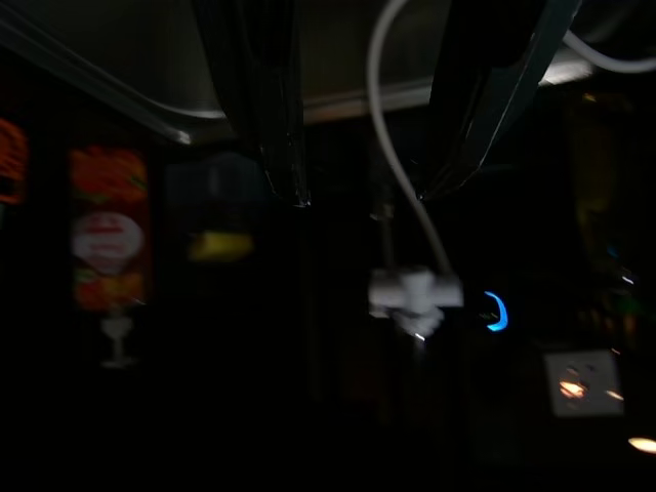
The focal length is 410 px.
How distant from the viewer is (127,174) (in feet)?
1.64

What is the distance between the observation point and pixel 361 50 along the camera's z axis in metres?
0.47

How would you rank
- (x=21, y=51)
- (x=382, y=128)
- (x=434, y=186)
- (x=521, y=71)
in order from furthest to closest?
(x=382, y=128) > (x=21, y=51) > (x=434, y=186) > (x=521, y=71)

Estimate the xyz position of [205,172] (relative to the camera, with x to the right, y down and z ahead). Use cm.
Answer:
(-16.6, -11.1, 55.1)

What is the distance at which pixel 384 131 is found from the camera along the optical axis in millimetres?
468

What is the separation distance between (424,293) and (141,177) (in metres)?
0.38

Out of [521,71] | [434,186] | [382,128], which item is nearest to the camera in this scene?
[521,71]

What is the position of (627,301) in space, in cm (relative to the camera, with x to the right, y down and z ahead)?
(33.0, 5.2, 43.8)

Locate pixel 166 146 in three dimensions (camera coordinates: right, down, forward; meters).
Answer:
(-0.211, -0.143, 0.531)

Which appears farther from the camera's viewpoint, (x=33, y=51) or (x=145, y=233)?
(x=145, y=233)

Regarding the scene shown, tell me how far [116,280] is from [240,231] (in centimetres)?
16.4

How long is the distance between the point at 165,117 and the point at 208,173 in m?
0.09

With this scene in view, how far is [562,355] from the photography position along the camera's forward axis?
0.49m

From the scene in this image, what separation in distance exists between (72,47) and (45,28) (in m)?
0.03

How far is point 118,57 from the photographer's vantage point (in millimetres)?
418

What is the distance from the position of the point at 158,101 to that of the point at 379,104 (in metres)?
0.27

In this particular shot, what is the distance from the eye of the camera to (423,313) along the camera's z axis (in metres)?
0.35

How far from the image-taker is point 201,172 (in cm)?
55.2

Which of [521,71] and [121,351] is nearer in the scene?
[521,71]

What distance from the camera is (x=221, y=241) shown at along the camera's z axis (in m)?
0.54

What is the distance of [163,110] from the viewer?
1.622 feet

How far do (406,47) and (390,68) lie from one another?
0.03 m
